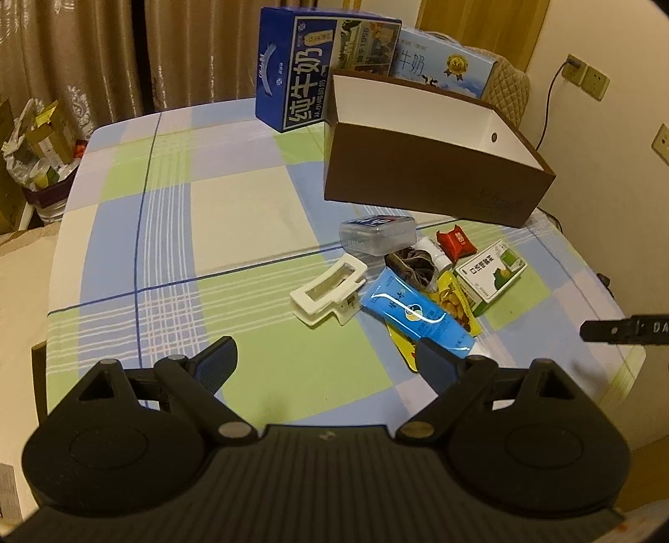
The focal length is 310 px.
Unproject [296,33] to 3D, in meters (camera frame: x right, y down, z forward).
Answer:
(-0.047, -0.357, 0.382)

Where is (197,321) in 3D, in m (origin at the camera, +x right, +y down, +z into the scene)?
(-0.129, 0.056, 0.288)

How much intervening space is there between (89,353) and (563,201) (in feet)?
4.001

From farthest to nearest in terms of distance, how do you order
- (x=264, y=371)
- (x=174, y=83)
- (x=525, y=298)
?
(x=174, y=83) → (x=525, y=298) → (x=264, y=371)

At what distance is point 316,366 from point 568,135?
104.0cm

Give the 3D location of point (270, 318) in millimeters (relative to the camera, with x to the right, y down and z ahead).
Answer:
(-56, 53, 304)

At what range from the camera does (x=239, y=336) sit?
0.286m

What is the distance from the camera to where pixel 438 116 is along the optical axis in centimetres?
54.8

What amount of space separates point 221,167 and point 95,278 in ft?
0.819

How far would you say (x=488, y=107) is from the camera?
0.517 metres

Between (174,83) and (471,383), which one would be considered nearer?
(471,383)

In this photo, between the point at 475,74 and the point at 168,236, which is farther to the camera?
the point at 475,74

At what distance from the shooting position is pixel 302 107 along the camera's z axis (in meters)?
0.515

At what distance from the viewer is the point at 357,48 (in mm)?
482

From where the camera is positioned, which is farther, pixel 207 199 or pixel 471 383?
pixel 207 199

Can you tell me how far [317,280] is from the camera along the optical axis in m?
0.306

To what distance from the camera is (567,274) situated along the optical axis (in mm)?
402

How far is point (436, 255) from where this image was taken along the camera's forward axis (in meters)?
0.355

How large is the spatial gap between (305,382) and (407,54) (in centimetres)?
67.6

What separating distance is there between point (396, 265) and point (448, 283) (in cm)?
6.8

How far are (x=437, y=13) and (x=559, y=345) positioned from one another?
0.798 metres

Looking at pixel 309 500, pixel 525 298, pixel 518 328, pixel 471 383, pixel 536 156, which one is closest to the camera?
pixel 309 500

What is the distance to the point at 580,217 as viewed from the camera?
29.63 inches
